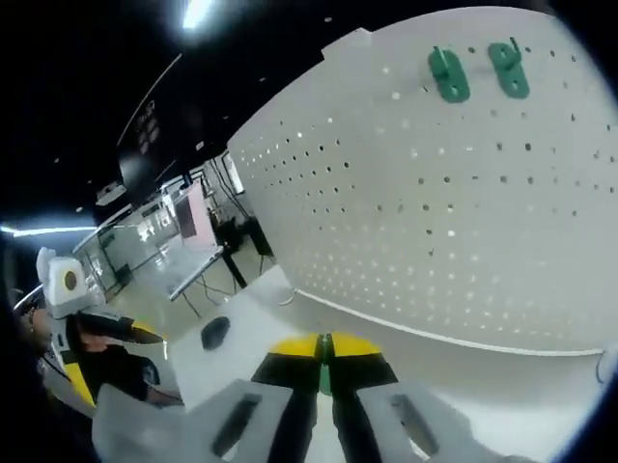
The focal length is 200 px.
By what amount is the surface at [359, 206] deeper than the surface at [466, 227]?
77 mm
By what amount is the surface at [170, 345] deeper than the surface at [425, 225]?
216 mm
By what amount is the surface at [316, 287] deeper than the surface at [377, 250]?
165 mm
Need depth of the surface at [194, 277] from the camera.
544 mm
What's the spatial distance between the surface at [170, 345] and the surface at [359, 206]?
611 mm
